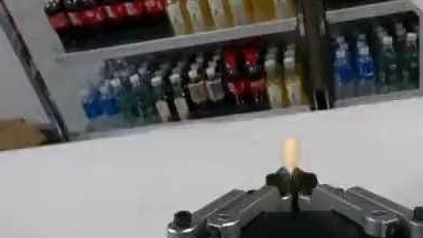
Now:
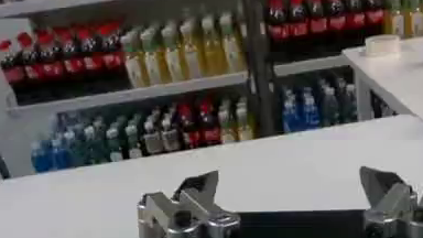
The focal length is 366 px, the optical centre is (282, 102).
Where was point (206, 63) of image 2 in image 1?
[252, 8]
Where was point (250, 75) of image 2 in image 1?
[299, 21]
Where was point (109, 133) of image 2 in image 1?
[153, 82]
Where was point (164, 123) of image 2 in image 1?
[208, 72]
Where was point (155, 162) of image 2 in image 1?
[197, 134]
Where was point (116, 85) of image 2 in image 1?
[158, 32]
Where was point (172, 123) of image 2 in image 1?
[216, 73]
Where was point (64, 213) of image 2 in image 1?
[99, 194]
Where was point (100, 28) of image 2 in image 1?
out of view
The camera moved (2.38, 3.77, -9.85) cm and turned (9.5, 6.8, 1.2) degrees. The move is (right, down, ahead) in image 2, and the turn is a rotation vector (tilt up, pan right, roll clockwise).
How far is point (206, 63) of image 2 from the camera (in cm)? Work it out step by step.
Same point in image 1: (252, 8)
Lens distortion: small
Corrected for the turn = (252, 8) rotated by (-9.5, -6.8, -1.2) degrees = (208, 71)
Disparity in y = 71 - 63 = 8 px, too small to triangulate
Depth ≈ 135.3 cm
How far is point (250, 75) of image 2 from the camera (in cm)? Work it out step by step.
Same point in image 1: (299, 21)
Lens distortion: small
Corrected for the turn = (299, 21) rotated by (-9.5, -6.8, -1.2) degrees = (254, 83)
Disparity in y = 83 - 75 = 8 px, too small to triangulate
Depth ≈ 129.6 cm
